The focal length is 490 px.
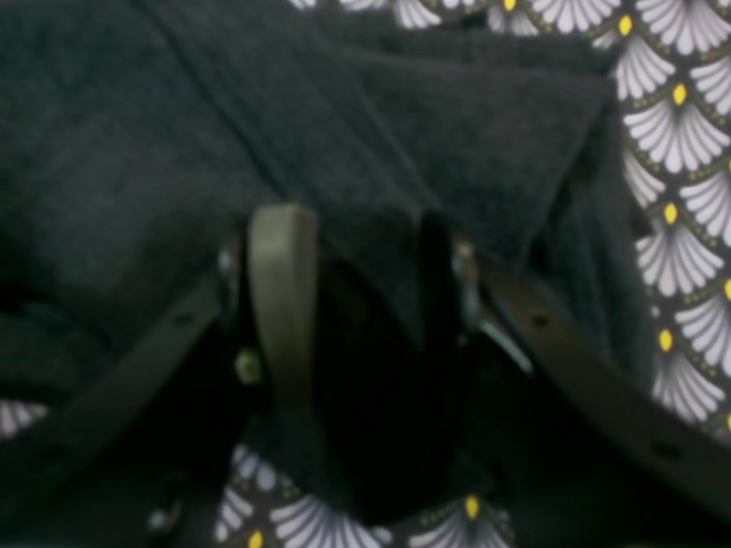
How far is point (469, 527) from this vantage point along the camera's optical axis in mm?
136

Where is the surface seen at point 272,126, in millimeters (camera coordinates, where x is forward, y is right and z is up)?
(112, -21, 34)

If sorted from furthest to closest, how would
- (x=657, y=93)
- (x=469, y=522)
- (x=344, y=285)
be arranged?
(x=657, y=93) > (x=469, y=522) > (x=344, y=285)

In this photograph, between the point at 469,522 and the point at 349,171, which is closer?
the point at 349,171

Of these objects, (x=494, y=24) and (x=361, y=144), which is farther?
(x=494, y=24)

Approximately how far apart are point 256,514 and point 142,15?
13.1cm

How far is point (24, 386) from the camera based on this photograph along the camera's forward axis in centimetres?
12.0

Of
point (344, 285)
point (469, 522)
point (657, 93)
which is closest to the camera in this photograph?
point (344, 285)

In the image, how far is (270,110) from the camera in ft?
0.369

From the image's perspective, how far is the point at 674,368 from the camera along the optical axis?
145 millimetres

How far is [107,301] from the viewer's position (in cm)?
11.1

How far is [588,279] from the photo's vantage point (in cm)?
11.0

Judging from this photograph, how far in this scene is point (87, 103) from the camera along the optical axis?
0.117m

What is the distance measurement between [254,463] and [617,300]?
0.337 ft

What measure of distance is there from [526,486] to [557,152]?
0.244ft

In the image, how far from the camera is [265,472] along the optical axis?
5.35 inches

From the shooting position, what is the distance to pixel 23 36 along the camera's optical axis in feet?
0.384

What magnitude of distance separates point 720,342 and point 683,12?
111 millimetres

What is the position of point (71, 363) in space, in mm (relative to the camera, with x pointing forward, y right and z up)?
(120, -72, -22)

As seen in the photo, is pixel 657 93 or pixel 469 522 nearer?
pixel 469 522

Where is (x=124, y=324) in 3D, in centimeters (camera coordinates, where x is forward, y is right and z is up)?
(11.3, -5.6, -1.2)

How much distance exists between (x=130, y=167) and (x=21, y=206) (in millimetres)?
27

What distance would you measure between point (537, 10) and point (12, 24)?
152 millimetres
